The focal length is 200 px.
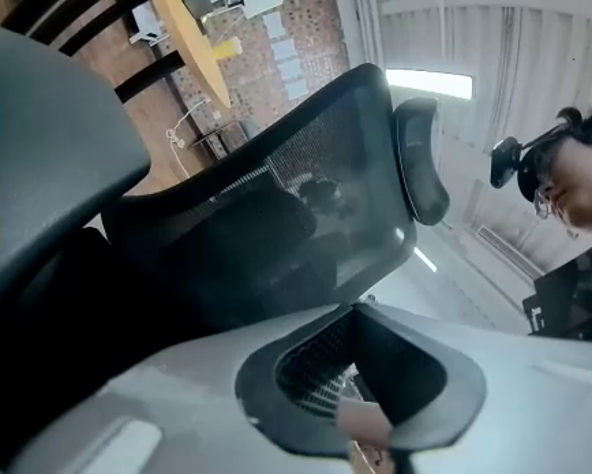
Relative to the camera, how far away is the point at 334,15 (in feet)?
5.366

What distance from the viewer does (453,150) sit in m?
1.773

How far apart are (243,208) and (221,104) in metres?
0.471

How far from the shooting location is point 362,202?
40.5cm

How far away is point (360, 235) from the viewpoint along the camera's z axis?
43.9 cm

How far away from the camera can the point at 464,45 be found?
0.970 meters

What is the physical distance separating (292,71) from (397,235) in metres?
2.564

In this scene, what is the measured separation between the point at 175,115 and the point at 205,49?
5.891 ft

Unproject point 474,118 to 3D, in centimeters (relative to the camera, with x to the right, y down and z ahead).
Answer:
(180.6, -119.3, 137.8)

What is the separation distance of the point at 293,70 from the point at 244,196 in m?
2.625

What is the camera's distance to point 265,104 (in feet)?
7.453

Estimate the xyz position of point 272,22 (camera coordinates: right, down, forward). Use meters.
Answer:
(-0.441, -2.394, 1.647)

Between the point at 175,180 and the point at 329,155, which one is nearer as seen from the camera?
the point at 329,155

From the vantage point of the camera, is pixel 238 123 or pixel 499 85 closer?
pixel 499 85

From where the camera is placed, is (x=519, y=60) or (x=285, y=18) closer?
(x=519, y=60)

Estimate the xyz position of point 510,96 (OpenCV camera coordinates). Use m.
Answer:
(1.803, -1.163, 0.881)

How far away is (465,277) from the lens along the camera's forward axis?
98.99 inches

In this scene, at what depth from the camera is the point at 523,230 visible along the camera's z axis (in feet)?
4.675

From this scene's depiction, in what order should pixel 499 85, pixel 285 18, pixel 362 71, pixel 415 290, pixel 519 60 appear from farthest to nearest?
1. pixel 415 290
2. pixel 285 18
3. pixel 499 85
4. pixel 519 60
5. pixel 362 71

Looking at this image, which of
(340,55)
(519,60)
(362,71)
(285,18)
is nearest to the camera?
(362,71)

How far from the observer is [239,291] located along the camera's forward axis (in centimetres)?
37.0

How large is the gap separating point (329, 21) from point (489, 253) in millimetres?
3488

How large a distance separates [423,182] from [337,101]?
12.50 inches
